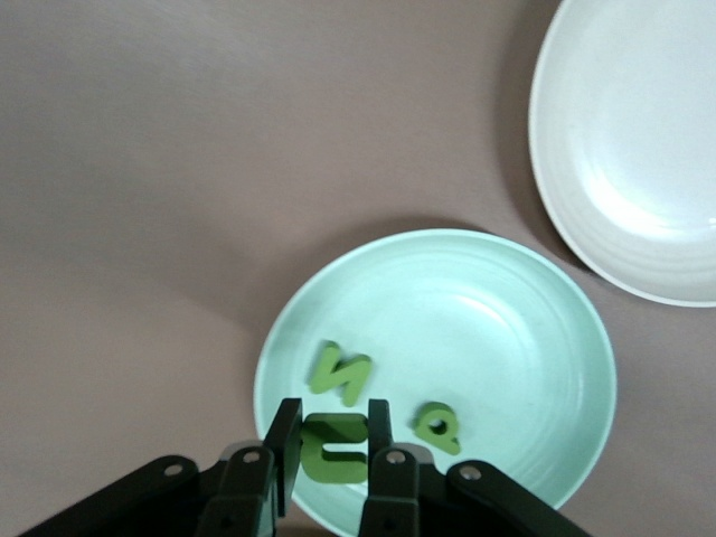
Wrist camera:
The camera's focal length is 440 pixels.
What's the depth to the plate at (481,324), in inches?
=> 9.8
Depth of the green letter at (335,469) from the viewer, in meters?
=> 0.150
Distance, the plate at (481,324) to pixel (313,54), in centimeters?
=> 17.2
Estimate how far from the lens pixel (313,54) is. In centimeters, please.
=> 22.2
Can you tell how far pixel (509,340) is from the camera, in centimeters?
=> 25.0
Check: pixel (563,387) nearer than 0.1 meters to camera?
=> no
